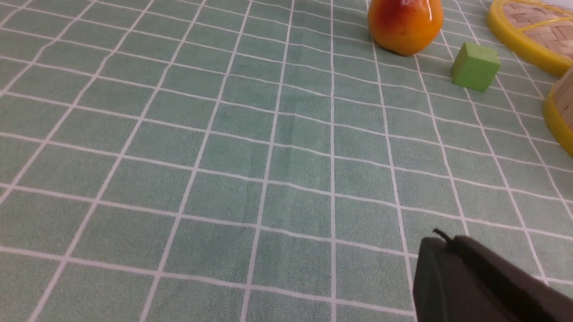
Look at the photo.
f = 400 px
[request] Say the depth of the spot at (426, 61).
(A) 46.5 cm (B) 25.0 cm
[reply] (A)
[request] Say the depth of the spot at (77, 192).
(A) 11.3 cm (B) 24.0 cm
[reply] (B)
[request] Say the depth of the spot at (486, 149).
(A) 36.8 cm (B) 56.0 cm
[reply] (A)
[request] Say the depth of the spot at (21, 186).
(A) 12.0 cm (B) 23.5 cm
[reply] (B)
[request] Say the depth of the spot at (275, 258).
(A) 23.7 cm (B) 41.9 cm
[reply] (A)
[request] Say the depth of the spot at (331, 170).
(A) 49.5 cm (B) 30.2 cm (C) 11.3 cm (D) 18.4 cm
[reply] (B)
